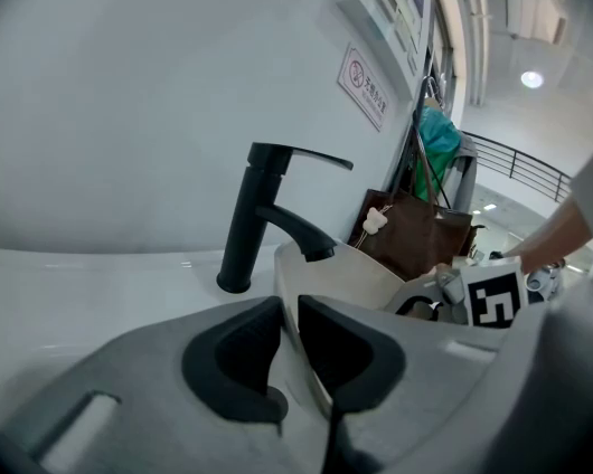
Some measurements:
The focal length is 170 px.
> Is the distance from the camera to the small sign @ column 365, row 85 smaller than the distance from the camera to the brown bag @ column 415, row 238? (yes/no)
Yes
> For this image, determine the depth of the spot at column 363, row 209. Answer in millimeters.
551 mm
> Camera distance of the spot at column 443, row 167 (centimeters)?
54.1 cm
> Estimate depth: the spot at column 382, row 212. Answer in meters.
0.508 m
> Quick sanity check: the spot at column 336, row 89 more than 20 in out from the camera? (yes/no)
No
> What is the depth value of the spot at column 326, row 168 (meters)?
0.360 m
